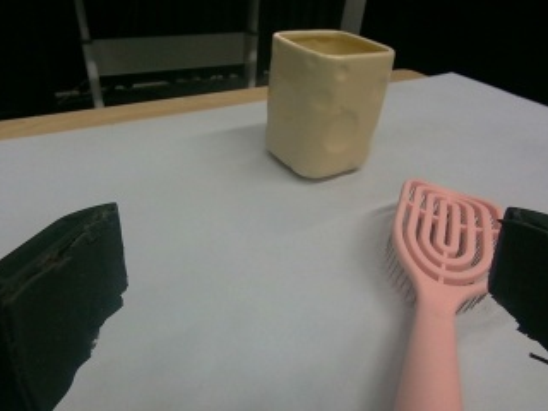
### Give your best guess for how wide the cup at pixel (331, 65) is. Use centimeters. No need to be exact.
10

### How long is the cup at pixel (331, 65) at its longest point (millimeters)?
138

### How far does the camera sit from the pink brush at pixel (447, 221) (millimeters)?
258

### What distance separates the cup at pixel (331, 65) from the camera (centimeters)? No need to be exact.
27

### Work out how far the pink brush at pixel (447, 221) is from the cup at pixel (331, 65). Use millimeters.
139

